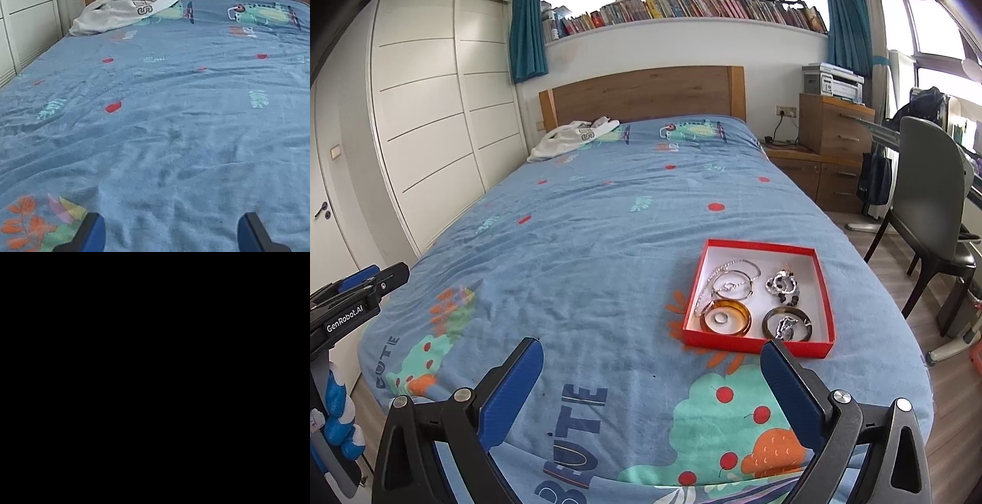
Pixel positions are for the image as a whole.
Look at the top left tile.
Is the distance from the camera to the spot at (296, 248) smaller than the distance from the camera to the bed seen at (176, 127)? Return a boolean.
True

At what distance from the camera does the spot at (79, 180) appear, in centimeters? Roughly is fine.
48 centimeters

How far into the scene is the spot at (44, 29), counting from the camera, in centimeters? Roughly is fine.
186 centimeters

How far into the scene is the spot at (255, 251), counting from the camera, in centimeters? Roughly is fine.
9 centimeters

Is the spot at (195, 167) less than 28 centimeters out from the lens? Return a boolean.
False

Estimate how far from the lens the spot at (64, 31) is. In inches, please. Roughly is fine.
83 inches

